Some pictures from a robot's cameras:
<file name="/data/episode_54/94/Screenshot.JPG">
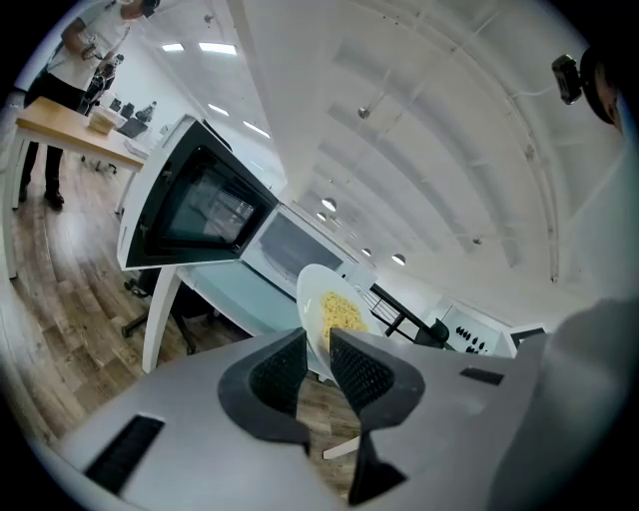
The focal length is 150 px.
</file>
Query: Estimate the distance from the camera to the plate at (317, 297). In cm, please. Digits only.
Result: 14.2
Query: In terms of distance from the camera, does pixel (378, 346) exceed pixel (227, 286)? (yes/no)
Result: No.
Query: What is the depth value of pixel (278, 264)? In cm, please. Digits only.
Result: 56.4
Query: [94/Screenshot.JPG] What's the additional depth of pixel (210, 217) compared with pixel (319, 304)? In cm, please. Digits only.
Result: 13.9
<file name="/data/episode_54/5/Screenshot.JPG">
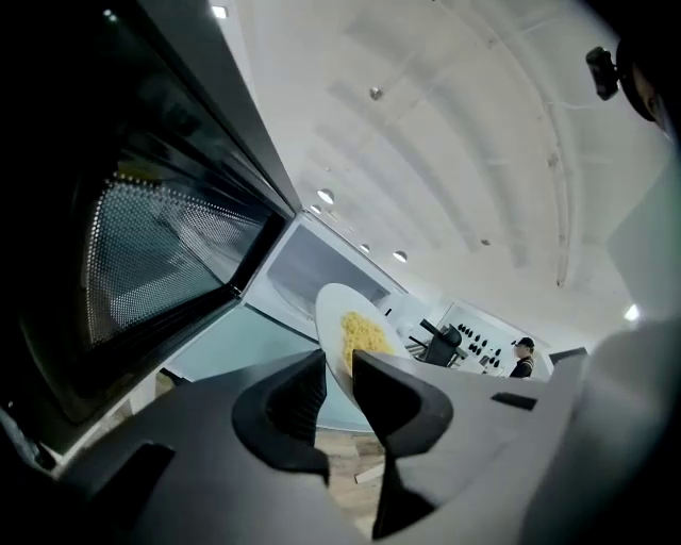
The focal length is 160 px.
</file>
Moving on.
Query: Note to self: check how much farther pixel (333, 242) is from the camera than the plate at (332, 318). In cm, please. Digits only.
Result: 20.1
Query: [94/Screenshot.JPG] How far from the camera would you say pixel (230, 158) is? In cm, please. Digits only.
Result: 20.6
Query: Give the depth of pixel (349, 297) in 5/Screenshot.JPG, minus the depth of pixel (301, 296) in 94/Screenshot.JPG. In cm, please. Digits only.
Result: 4.0
